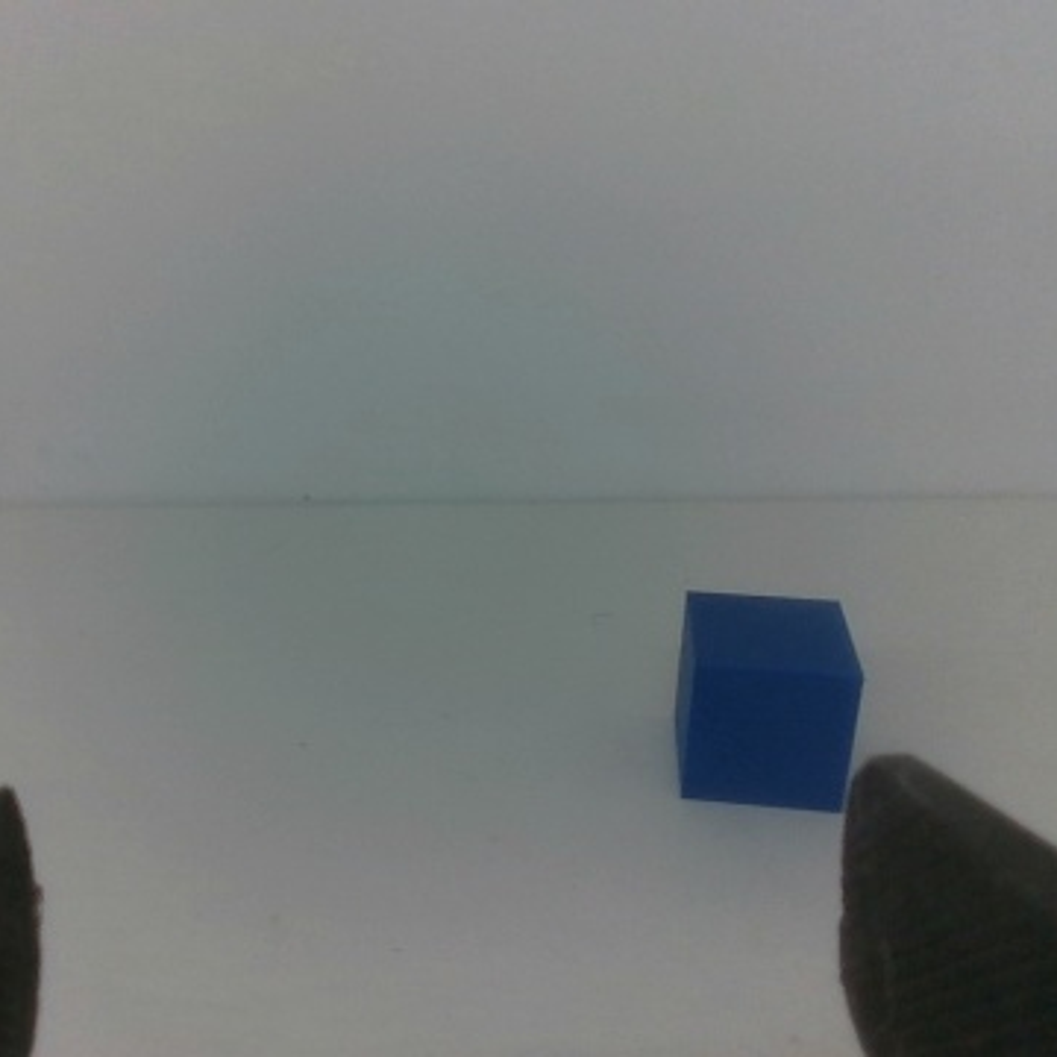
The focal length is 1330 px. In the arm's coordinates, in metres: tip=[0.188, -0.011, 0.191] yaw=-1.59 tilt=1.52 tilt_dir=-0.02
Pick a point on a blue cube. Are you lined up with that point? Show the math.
Blue cube: at (770, 685)
Going straight down, the gripper lands: below the picture
Gap right in the picture: about 0.109 m
Gap up in the picture: about 0.256 m
Picture right, in the arm's axes = (cos(yaw), sin(yaw)) = (cos(-1.59), sin(-1.59)) = (-0.019, -1.000)
Picture up, in the arm's axes = (-sin(yaw), cos(yaw)) = (1.000, -0.019)
Move = gap right * picture right + gap up * picture up = 0.109 * (-0.019, -1.000) + 0.256 * (1.000, -0.019) = (0.254, -0.114) m
Target = tip + move = (0.188, -0.011) + (0.254, -0.114) = (0.442, -0.125) m
Distance to move = sqrt(0.254^2 + (-0.114)^2) = 0.278 m
Lined up (within 0.02 m)? 0.278 >= 0.02, so no
